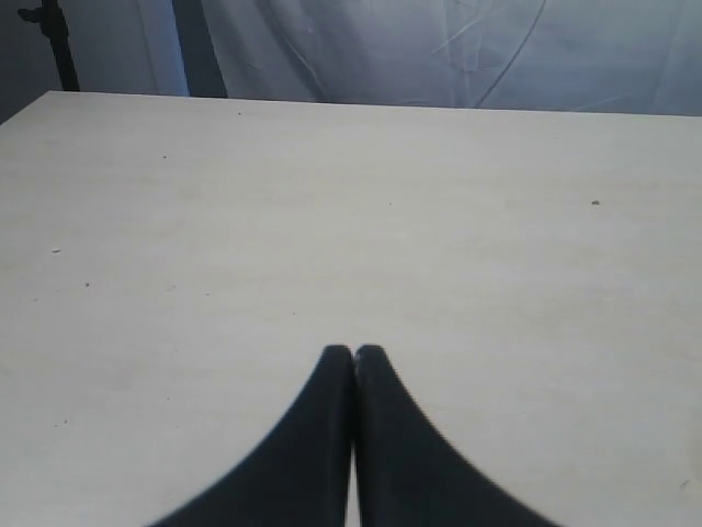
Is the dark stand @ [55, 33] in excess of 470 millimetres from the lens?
Yes
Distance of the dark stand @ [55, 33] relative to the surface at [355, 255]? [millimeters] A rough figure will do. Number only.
587
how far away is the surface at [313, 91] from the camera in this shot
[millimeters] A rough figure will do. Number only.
789
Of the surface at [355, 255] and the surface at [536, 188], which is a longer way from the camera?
surface at [536, 188]
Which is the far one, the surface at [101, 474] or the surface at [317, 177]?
surface at [317, 177]
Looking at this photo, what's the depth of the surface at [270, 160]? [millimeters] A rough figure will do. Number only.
543
